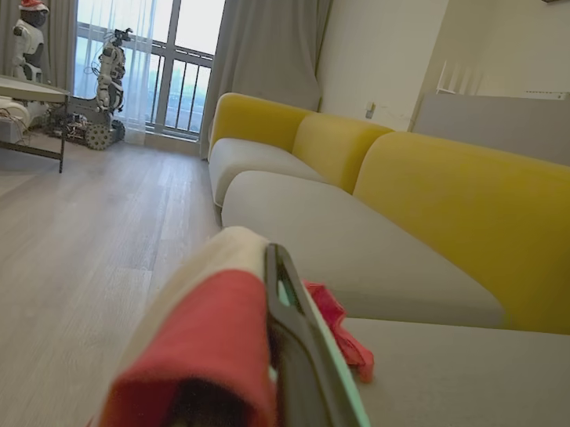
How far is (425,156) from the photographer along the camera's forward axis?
1.467m

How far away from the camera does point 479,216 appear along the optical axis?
1133 mm

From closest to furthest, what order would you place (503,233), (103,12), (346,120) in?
(503,233), (346,120), (103,12)

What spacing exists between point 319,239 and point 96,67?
3051mm

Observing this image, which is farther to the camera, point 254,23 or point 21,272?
point 254,23

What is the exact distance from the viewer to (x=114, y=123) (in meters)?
3.347

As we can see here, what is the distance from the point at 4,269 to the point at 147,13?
3.028m

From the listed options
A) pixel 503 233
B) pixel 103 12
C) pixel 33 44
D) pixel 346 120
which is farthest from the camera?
pixel 103 12

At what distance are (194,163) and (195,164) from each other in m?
0.056

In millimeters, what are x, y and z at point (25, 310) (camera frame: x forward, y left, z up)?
(1025, 705, -266)

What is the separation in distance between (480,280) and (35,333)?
45.55 inches

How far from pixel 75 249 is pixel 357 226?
40.27 inches

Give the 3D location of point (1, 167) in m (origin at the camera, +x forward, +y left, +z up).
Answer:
(2.062, 1.587, 0.256)

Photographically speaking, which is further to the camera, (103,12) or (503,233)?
(103,12)

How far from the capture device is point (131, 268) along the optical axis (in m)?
1.377

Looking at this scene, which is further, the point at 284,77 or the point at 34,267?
the point at 284,77

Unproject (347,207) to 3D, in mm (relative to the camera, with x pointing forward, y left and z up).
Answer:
(1444, -226, 23)

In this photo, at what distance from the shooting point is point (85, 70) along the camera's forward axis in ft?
10.972

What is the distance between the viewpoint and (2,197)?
5.533 ft

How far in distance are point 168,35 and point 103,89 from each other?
923mm

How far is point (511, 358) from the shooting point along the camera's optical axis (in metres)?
0.642

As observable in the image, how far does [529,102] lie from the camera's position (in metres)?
1.385

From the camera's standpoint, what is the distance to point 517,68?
6.160ft
